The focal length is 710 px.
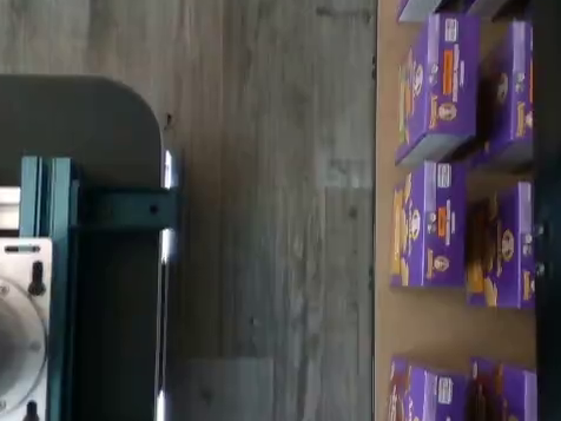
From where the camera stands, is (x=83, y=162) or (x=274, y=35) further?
(x=274, y=35)

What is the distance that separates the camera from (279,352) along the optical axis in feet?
3.379

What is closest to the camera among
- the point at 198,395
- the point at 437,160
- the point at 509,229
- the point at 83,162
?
the point at 83,162

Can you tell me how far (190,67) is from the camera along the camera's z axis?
107.7 centimetres

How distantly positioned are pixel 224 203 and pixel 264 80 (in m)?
0.197

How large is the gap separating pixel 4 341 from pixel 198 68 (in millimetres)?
604

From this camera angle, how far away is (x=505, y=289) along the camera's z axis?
0.826 meters

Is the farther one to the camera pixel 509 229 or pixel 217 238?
pixel 217 238

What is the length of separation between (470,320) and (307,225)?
0.269 m

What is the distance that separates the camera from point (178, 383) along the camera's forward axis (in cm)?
102.1

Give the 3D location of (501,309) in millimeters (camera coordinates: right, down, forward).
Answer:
(305, 136, 976)

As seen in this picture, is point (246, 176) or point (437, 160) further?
point (246, 176)

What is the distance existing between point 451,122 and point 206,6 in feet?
1.553

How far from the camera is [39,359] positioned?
1.984 feet

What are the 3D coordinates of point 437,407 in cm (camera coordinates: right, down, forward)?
(16.9, 21.1, 76.1)

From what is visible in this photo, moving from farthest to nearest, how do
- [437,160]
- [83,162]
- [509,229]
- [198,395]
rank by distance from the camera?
[198,395] → [437,160] → [509,229] → [83,162]

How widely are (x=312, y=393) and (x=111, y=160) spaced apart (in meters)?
0.494

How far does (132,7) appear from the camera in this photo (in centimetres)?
108.6

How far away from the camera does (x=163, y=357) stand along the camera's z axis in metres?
0.745

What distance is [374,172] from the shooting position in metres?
1.030

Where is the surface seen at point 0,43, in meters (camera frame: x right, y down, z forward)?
(-0.416, -0.249, 1.075)

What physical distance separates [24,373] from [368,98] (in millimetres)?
667

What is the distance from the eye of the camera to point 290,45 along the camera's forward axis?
3.564ft
